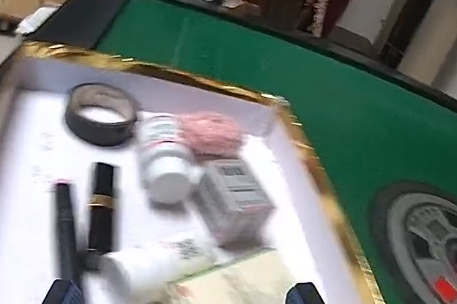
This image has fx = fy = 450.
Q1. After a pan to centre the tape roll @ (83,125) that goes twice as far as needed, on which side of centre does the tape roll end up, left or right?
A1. right

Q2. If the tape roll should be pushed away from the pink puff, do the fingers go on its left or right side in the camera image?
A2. right

